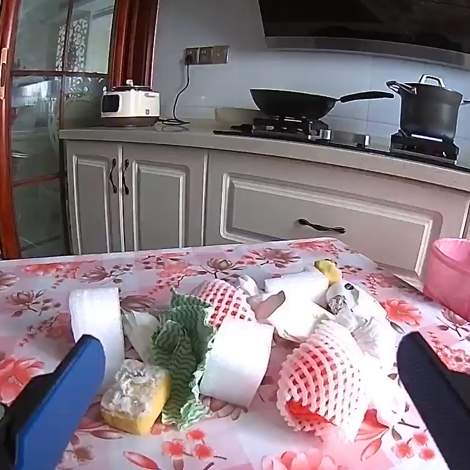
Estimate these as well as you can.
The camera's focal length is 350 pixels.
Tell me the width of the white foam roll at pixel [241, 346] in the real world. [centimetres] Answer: 5.3
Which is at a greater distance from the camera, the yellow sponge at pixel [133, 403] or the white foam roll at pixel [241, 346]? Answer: white foam roll
